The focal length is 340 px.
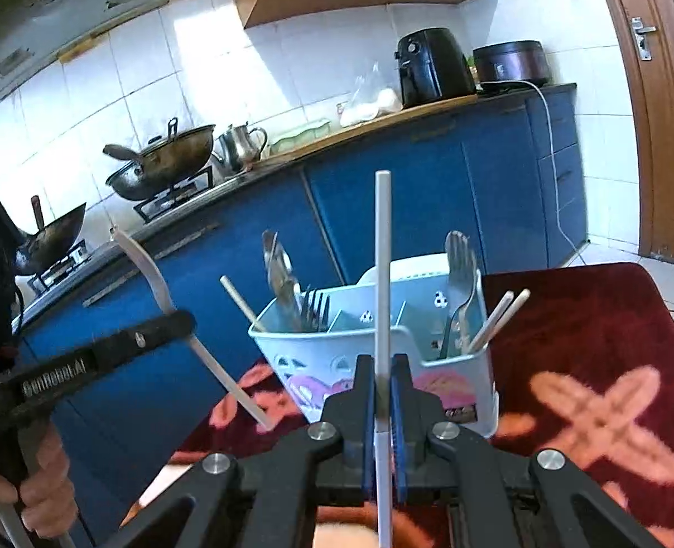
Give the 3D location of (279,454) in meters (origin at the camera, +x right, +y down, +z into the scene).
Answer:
(-0.014, 0.042, 0.072)

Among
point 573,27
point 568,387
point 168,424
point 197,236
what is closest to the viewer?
point 568,387

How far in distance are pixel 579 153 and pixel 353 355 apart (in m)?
1.521

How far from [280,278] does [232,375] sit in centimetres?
54.4

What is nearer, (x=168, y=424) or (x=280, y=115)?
(x=168, y=424)

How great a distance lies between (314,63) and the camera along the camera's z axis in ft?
3.693

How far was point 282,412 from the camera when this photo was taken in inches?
15.19

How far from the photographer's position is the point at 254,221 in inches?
27.64

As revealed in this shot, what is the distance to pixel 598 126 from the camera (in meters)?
1.031

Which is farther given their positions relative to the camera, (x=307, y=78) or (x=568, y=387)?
(x=307, y=78)

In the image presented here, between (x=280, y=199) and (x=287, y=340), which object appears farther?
(x=280, y=199)

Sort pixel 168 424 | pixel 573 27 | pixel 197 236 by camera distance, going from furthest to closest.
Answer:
pixel 573 27 > pixel 168 424 > pixel 197 236

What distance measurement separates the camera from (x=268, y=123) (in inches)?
44.41

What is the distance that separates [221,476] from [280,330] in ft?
0.844

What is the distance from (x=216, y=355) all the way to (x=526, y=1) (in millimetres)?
1771

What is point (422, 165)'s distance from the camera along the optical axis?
84.2 cm

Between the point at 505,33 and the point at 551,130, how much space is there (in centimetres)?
59.9

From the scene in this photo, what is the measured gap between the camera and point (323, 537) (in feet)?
0.709

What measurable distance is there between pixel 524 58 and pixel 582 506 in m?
1.453

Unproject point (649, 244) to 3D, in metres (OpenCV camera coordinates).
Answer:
(1.353, -0.139, 1.024)

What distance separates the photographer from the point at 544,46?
3.407 ft

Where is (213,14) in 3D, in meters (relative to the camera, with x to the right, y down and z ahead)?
(-0.481, -0.930, 0.919)

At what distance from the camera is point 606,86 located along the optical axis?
2.947 ft
